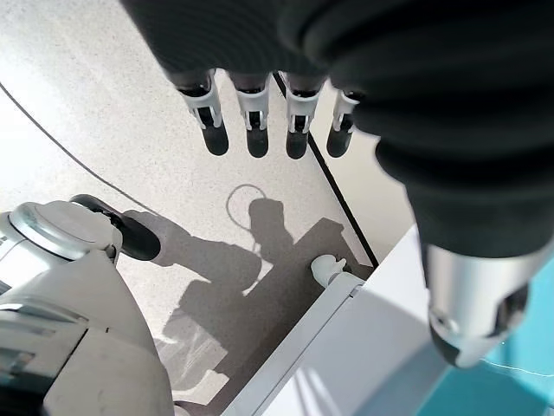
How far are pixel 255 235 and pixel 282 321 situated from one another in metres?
0.292

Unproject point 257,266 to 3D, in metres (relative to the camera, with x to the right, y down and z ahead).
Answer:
(-0.046, 0.109, 0.771)

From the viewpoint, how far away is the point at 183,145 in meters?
0.643

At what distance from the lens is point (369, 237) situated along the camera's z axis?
0.867 meters

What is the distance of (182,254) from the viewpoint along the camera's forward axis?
2.231 ft

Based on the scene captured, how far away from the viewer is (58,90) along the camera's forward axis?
53.5 centimetres

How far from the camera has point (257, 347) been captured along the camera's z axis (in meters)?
0.804

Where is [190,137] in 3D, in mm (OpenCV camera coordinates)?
(-202, -222, 647)

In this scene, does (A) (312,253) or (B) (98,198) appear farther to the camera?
(A) (312,253)

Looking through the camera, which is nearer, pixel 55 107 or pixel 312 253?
pixel 55 107

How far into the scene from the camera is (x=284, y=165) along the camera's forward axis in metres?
0.763

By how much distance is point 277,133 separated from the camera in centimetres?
74.4

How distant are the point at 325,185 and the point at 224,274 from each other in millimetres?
406

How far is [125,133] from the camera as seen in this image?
0.592 meters

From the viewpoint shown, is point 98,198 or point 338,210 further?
point 338,210

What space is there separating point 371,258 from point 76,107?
2.962ft

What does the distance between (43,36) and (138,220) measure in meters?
0.388

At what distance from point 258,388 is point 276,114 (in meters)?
0.697

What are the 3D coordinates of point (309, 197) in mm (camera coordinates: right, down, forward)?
(111, -98, 806)

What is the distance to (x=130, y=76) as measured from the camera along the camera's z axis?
581mm

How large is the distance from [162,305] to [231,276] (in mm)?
188
